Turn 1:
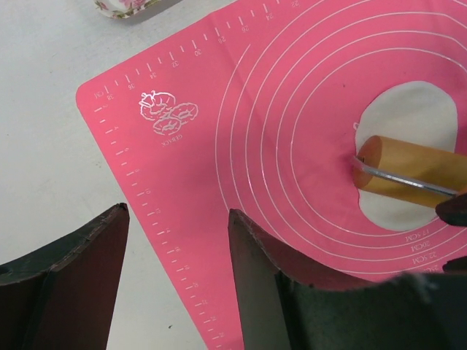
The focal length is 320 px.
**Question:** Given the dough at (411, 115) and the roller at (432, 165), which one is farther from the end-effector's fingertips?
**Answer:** the dough

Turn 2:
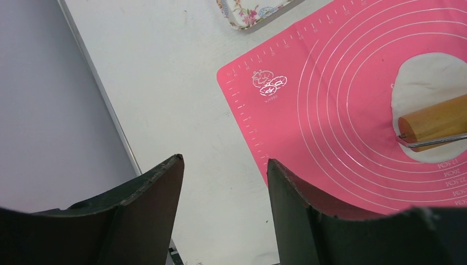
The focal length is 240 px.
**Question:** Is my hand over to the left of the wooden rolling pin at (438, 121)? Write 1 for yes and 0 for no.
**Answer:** 1

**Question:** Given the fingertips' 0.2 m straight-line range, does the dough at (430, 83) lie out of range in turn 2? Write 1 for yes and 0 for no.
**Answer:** 1

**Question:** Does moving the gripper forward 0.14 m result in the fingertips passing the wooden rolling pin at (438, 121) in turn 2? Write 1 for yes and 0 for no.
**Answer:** 1

